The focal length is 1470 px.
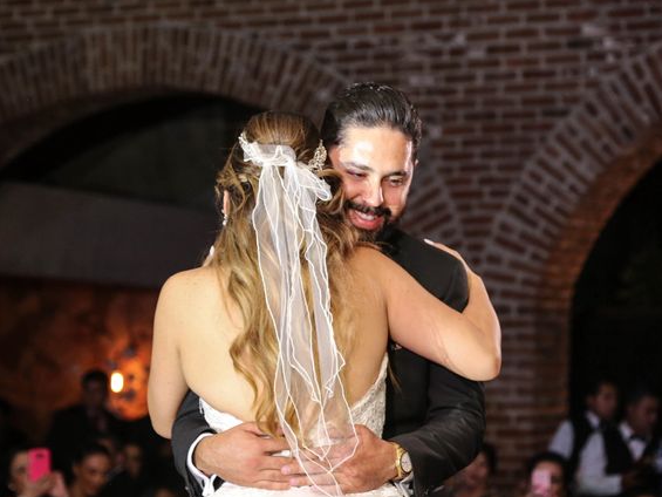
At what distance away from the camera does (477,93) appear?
25.6ft

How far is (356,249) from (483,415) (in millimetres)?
519

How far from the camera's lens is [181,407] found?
10.1 ft

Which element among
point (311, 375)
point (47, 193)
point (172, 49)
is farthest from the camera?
point (47, 193)

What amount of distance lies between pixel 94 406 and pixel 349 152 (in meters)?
5.32

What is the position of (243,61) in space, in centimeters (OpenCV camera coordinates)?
(-49, -104, 818)

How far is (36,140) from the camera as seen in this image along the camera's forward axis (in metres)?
9.14

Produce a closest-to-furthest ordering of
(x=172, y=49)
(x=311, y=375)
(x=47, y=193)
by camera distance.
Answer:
(x=311, y=375), (x=172, y=49), (x=47, y=193)

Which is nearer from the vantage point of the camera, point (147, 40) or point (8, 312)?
point (147, 40)

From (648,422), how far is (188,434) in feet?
18.5

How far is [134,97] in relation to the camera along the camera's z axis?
8962mm

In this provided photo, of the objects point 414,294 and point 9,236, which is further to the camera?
point 9,236

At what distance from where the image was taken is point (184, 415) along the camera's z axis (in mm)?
3075

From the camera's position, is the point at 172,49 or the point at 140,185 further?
the point at 140,185

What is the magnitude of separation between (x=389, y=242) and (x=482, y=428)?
46cm

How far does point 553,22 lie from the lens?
7.66 m

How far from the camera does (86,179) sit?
34.3ft

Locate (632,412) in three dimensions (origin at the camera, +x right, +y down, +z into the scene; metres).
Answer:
(1.69, 0.92, 8.25)

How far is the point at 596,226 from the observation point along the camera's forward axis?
25.9 ft

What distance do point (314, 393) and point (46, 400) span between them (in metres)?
8.02

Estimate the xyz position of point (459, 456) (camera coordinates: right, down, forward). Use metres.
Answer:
(0.27, 0.44, 3.08)

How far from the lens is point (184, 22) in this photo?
829 cm

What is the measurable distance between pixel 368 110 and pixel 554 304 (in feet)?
16.0
